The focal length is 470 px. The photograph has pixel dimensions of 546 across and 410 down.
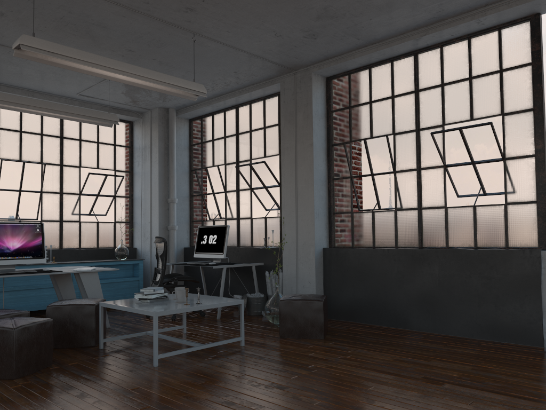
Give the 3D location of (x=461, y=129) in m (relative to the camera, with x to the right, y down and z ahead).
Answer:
(1.90, -0.89, 4.75)

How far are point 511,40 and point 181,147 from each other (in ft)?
17.6

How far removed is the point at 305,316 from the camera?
15.9ft

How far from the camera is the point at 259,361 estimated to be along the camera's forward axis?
401 centimetres

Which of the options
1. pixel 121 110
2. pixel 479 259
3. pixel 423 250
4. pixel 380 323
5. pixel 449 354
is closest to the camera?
pixel 449 354

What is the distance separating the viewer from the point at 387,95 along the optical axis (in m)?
5.70

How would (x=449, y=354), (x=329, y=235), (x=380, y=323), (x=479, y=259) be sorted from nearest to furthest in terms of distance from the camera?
(x=449, y=354), (x=479, y=259), (x=380, y=323), (x=329, y=235)

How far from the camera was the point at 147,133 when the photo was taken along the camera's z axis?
818 cm

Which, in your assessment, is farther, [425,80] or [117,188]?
[117,188]

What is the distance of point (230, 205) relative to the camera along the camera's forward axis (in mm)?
7646

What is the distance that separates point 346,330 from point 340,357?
1.20 meters

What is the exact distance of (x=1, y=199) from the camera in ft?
23.0

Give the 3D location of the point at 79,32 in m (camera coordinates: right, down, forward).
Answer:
(-2.08, -1.98, 5.07)

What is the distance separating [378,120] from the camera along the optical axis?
5.78 metres

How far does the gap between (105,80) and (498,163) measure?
5111 mm

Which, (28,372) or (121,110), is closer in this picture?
(28,372)

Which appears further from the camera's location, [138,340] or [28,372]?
[138,340]

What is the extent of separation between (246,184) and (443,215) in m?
3.22

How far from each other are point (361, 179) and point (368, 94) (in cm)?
105

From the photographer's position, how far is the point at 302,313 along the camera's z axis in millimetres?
4866

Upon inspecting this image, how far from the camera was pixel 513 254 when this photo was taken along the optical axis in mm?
4538

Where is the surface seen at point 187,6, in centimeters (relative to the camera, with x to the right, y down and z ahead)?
(-81, -202, 453)

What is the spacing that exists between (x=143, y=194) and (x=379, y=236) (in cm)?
438
